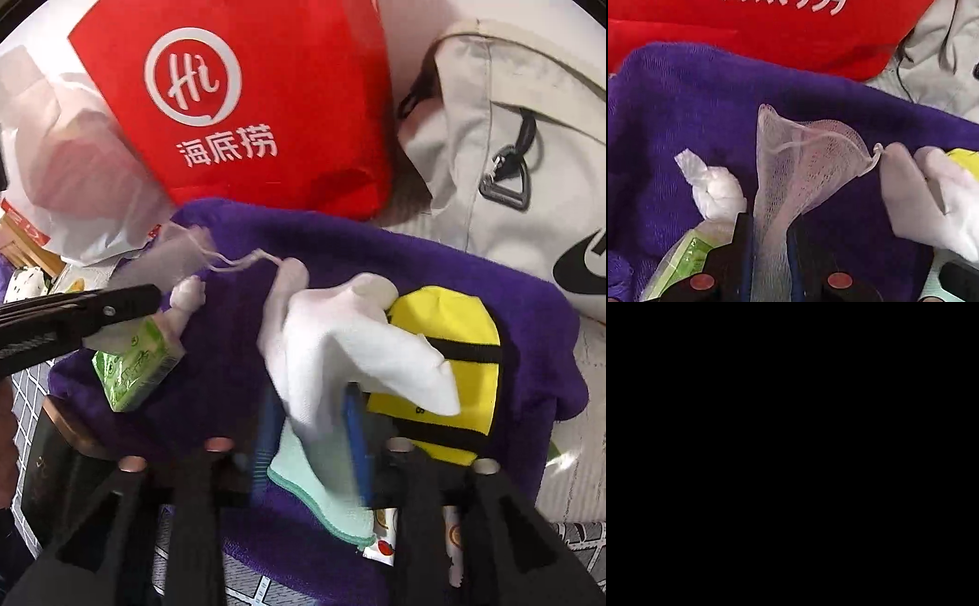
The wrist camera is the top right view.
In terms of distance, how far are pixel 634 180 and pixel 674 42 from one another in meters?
0.091

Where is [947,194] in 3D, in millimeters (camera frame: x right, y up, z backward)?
(87, -24, -156)

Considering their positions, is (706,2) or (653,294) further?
(706,2)

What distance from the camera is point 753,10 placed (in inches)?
6.51

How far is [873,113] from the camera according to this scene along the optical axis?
222mm

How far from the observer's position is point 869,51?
0.213m

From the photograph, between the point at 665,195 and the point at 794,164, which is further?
the point at 665,195

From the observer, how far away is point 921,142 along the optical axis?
240mm

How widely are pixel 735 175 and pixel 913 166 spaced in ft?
0.350

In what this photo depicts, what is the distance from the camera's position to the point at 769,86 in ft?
0.645

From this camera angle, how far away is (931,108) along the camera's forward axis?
0.233 metres

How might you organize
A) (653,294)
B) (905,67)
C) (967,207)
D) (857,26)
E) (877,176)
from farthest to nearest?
(905,67), (877,176), (857,26), (967,207), (653,294)

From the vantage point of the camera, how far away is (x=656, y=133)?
0.573ft

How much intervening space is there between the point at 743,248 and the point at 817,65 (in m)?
0.156

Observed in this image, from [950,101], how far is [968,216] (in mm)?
137

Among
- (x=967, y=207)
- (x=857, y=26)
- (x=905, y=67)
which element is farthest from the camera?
(x=905, y=67)

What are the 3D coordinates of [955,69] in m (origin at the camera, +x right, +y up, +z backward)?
(0.142, 0.069, -0.232)

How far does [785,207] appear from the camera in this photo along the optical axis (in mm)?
119

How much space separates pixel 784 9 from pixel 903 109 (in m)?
0.119

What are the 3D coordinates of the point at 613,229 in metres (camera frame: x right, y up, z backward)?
(-0.088, -0.040, -0.129)

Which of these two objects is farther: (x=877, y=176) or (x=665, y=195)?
(x=877, y=176)

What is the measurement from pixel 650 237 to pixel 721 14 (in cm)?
13.5

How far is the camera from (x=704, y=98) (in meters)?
0.189
